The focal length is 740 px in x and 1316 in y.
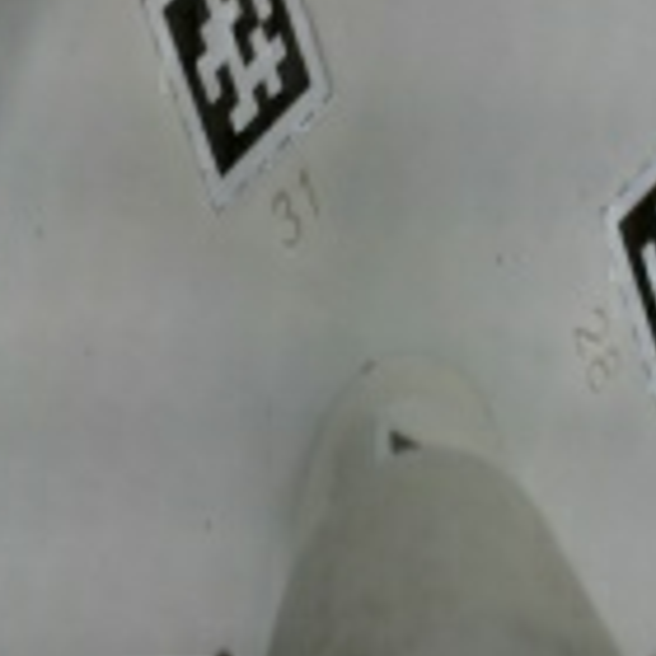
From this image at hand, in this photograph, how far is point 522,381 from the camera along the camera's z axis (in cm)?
14.2

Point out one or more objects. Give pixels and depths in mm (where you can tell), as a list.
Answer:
- leg [447, 606]
- disc [49, 395]: 147 mm

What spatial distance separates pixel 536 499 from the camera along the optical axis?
0.144m

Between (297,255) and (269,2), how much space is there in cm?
2.7

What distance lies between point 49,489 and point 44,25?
0.162ft

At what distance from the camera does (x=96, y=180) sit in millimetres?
143

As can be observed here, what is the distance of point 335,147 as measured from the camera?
140 mm

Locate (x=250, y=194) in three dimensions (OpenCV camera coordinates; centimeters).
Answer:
(-1.5, -1.4, 14.2)

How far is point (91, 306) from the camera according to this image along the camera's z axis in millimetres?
146

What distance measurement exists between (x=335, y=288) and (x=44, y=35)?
5.8 centimetres

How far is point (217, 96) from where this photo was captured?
0.463 feet

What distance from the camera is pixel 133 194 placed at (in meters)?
0.143

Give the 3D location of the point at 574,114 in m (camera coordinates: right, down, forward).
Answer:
(0.047, -0.023, 0.137)

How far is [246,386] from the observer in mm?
145
